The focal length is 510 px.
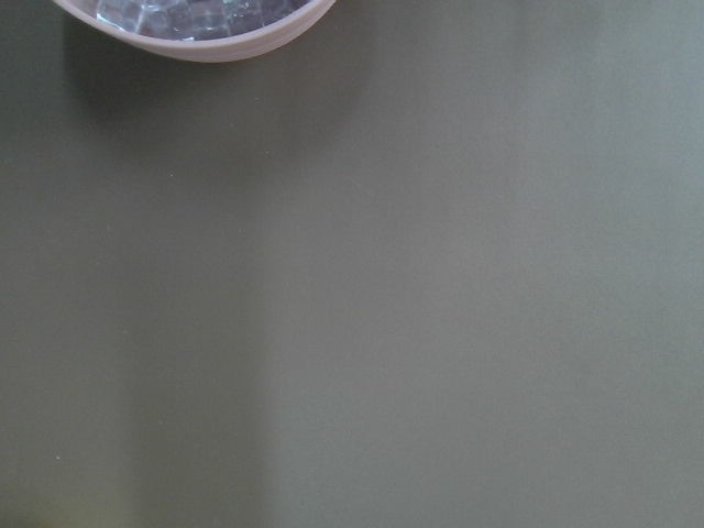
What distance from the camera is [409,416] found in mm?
344

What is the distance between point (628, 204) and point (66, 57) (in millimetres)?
386

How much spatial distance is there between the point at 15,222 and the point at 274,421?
21.3 cm

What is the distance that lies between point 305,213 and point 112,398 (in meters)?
0.176

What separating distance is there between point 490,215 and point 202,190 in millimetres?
192

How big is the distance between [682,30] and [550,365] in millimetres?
247

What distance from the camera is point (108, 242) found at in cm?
33.3

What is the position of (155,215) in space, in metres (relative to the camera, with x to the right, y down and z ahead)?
(-0.130, -0.031, 0.334)

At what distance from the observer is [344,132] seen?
338mm

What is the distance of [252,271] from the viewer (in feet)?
1.107

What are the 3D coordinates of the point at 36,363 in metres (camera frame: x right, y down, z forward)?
(-0.207, 0.066, 0.332)

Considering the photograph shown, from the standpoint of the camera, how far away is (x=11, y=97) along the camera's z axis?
1.078 feet

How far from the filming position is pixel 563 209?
0.345 m

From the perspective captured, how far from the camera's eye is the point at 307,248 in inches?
13.33

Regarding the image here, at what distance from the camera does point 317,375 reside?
0.340m

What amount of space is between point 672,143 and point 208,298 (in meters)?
0.332

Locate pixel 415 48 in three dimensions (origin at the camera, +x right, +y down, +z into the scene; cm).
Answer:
(4.1, -14.2, 33.9)

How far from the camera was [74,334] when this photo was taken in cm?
33.3
